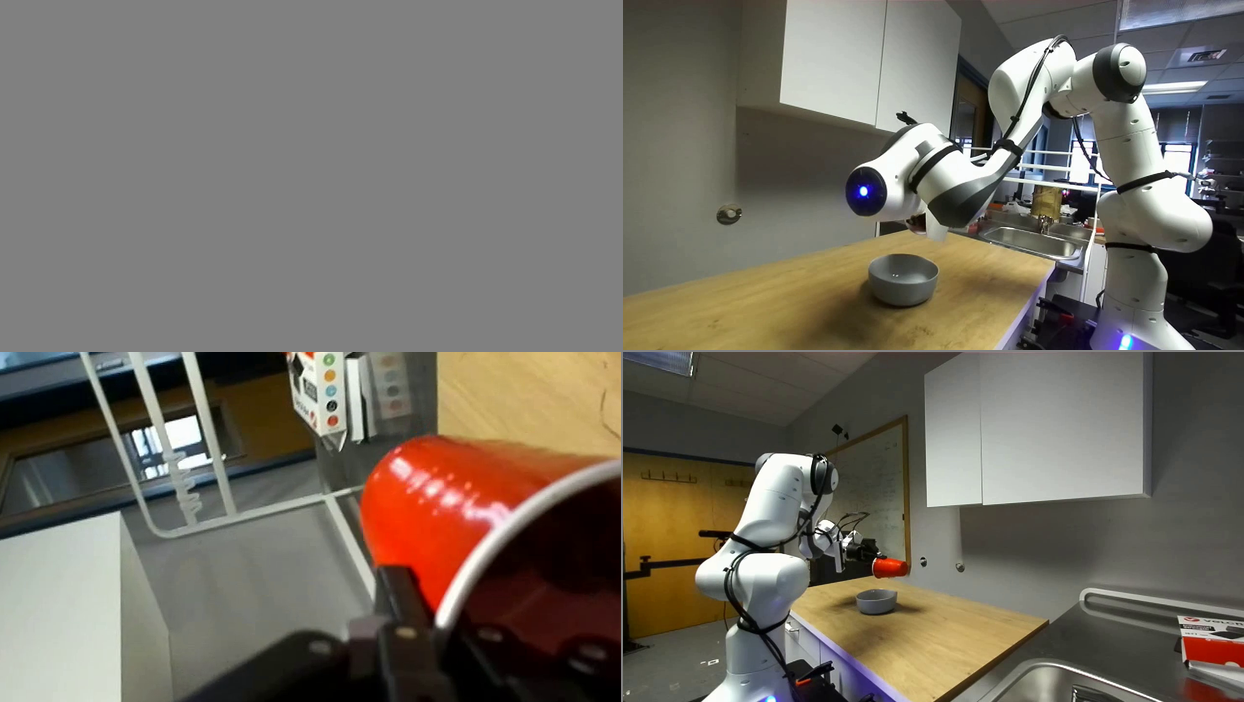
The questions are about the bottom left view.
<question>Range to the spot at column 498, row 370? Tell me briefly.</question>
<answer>The depth is 56.9 cm.</answer>
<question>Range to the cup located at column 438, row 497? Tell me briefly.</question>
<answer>The depth is 16.7 cm.</answer>
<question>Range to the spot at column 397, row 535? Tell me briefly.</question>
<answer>The depth is 18.0 cm.</answer>
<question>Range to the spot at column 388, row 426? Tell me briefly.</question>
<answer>The depth is 99.7 cm.</answer>
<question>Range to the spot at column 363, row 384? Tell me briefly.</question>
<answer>The depth is 108.2 cm.</answer>
